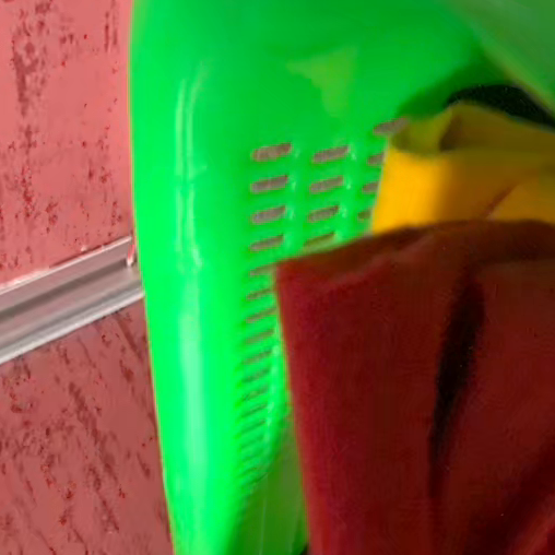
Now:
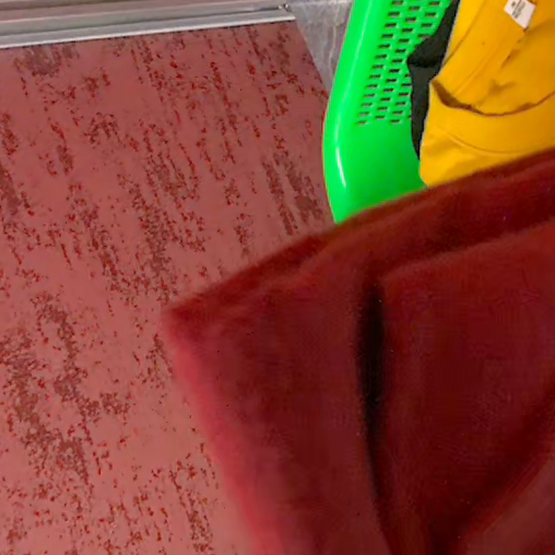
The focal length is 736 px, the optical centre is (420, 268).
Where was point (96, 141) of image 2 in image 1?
out of view
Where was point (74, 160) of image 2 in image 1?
out of view
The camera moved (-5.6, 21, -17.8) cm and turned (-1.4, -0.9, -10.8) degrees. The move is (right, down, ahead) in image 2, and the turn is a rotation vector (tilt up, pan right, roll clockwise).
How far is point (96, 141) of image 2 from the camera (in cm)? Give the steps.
Match in image 1: out of view, so can't triangulate
Estimated depth ≈ 65.1 cm
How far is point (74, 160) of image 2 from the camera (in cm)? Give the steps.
Match in image 1: out of view, so can't triangulate
Estimated depth ≈ 63.6 cm
